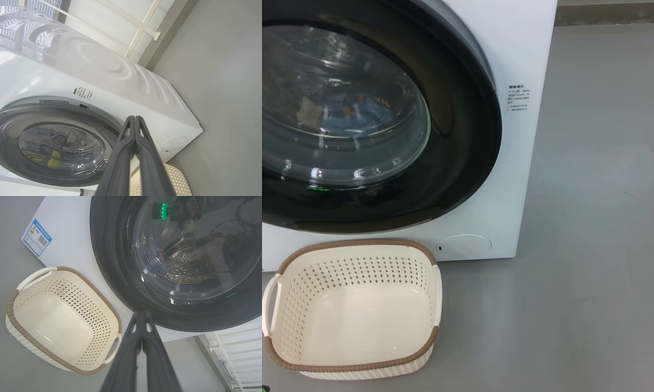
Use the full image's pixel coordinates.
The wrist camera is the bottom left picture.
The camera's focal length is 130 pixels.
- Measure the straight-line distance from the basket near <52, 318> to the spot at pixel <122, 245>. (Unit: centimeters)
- 34 centimeters.
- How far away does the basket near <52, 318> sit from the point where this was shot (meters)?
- 0.47 meters.
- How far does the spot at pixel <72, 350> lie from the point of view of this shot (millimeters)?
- 471 millimeters.
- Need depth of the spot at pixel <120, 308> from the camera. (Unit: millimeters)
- 483 millimeters.
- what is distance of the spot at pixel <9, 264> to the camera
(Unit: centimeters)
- 42 centimeters.
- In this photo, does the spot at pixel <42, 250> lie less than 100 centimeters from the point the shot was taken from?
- Yep.
